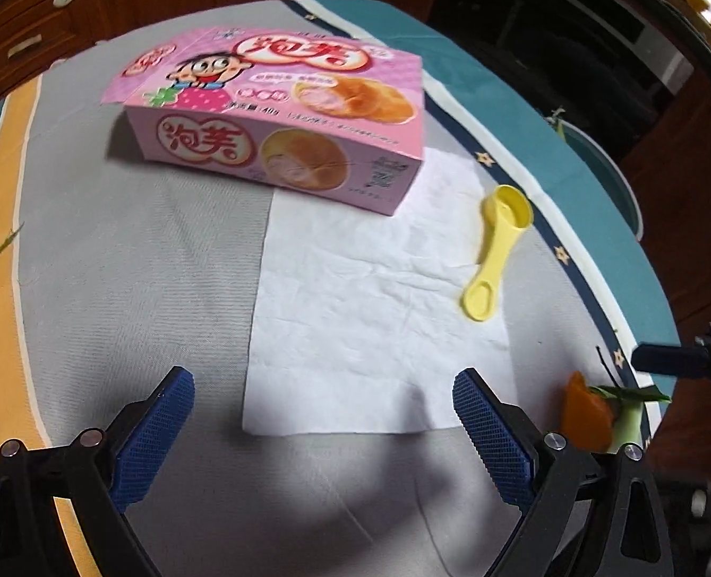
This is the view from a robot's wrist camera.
Would the spot at x=109, y=262 be more than 9 centimeters from the camera in this shot?
Yes.
is the camera less than 30 centimeters away from the spot at x=122, y=160
Yes.
Distance to the spot at x=471, y=283 exceeds distance to the spot at x=171, y=299 by how much? Measure in centimeters. No need to be exact.
Approximately 3 centimeters.
Where along the depth axis is the spot at x=154, y=456, counting from the camera? Measure in centimeters. No need to be exact.
It's roughly 7 centimeters from the lens.
